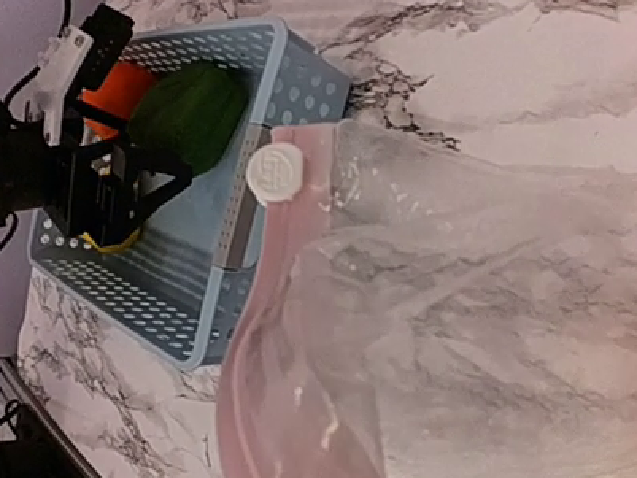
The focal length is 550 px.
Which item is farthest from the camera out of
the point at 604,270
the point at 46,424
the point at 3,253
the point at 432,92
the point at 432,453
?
the point at 3,253

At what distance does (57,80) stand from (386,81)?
21.2 cm

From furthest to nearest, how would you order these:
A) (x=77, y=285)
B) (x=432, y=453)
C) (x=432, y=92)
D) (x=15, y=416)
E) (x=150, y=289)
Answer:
(x=15, y=416)
(x=150, y=289)
(x=77, y=285)
(x=432, y=92)
(x=432, y=453)

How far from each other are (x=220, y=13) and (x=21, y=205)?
0.841ft

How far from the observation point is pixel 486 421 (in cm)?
28.8

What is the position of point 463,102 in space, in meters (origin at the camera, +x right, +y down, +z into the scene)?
(0.084, -0.082, 0.309)

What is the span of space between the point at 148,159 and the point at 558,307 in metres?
0.265

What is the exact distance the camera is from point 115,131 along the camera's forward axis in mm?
430

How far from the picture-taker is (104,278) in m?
0.464

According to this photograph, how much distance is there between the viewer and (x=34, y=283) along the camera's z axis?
66.0 centimetres

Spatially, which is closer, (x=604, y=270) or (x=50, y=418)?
(x=604, y=270)

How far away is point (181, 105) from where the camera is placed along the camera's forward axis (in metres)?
0.392

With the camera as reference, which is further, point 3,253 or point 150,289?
point 3,253

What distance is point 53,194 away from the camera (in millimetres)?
339

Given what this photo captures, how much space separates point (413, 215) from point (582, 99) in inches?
4.68

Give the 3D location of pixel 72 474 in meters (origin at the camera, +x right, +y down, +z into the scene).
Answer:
(-0.284, 0.257, 0.537)

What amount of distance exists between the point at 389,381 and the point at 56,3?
679 mm

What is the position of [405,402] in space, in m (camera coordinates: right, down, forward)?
(0.052, 0.098, 0.315)

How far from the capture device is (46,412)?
1.979 ft

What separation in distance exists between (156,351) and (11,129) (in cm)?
17.1

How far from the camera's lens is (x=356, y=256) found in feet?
1.103

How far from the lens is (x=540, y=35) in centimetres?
28.3

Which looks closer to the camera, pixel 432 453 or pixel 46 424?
pixel 432 453
